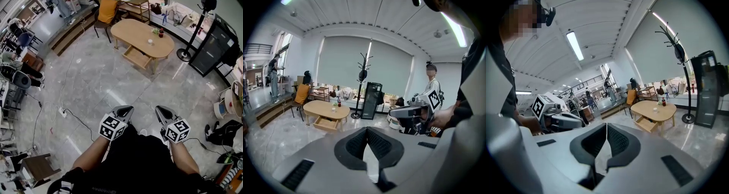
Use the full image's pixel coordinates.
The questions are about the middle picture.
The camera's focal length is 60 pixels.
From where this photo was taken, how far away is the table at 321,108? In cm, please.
94.7 cm
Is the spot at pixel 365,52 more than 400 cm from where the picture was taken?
no
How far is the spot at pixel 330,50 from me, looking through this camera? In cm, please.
151.1 cm
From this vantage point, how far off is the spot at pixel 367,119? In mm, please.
1650 mm
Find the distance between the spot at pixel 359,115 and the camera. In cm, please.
178.2 cm
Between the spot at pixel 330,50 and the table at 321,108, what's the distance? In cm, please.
200.9 cm
